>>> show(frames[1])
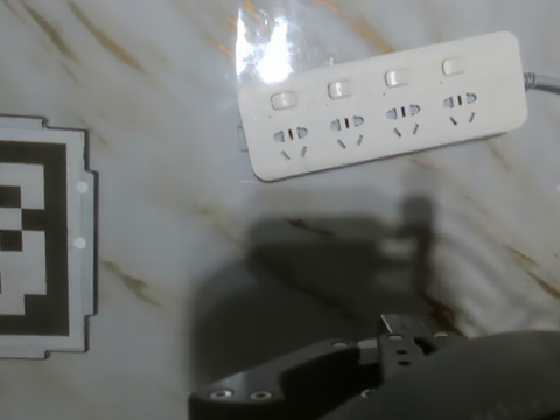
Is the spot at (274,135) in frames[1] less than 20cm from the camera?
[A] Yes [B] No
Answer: B
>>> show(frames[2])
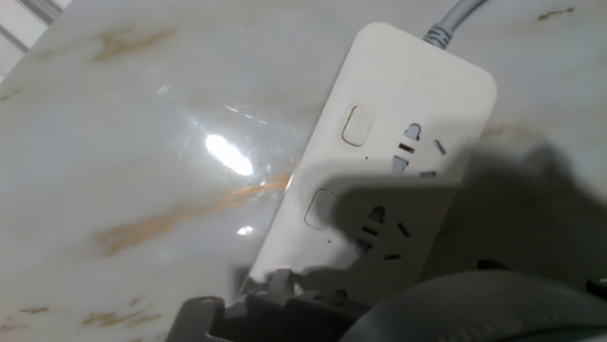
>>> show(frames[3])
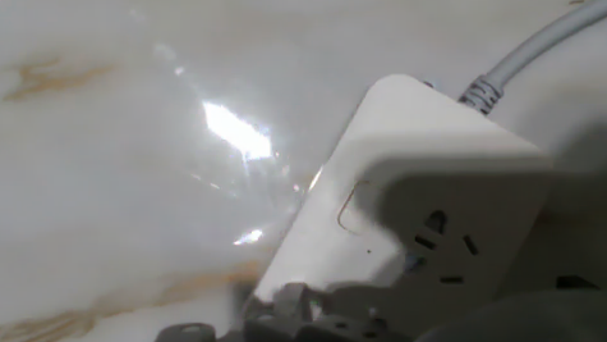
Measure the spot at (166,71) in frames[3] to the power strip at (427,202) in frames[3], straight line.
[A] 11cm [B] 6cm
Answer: A
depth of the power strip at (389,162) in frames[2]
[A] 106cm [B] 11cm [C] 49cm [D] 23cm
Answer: D
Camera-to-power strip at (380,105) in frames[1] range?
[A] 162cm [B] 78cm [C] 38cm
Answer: C
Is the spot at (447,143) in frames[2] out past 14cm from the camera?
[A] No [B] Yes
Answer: B
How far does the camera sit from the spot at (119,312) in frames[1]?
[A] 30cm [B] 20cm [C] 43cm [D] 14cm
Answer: C
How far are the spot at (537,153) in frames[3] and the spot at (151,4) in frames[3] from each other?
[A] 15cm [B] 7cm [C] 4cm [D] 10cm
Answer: A
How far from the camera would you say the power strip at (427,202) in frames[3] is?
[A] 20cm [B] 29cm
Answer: A
